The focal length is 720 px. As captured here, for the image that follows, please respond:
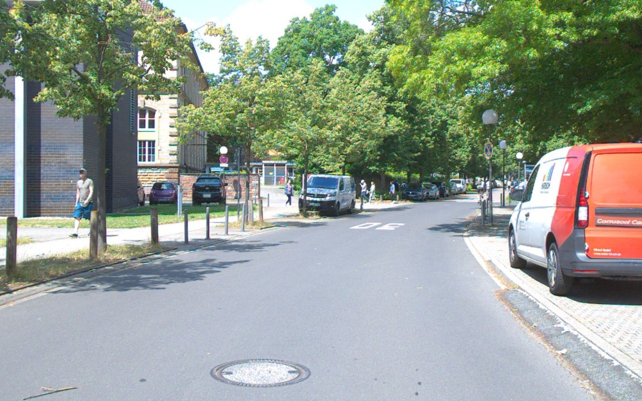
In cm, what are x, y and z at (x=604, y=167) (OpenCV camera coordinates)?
(309, -35, 782)

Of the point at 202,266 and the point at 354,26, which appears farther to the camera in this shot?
the point at 354,26

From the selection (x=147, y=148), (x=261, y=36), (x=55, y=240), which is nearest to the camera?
(x=55, y=240)

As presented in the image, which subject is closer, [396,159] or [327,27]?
[396,159]

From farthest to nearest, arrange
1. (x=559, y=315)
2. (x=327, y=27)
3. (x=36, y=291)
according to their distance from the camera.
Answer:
(x=327, y=27)
(x=36, y=291)
(x=559, y=315)

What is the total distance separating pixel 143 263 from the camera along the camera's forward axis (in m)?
13.5

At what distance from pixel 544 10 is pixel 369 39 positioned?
3578cm

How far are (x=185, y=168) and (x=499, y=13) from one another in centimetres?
4526

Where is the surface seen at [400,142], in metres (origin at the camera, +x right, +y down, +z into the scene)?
(7.18, -4.96, 65.00)

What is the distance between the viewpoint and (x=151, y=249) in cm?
1561

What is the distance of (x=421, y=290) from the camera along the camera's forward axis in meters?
9.91

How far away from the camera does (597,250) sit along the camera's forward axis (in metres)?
8.16

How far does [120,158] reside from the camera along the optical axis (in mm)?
35104

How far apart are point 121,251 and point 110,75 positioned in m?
3.57

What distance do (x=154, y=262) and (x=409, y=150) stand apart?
5189 centimetres

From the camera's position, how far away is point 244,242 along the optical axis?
740 inches

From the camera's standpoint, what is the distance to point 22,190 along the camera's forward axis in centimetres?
2646

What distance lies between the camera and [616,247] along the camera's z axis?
25.4 ft

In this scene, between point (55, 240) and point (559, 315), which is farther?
point (55, 240)

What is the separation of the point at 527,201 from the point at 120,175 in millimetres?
27283

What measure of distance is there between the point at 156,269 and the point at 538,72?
13.6 meters

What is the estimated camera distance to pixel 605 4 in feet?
59.6

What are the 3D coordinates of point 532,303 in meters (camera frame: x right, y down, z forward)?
(2.49, 1.15, 8.52)
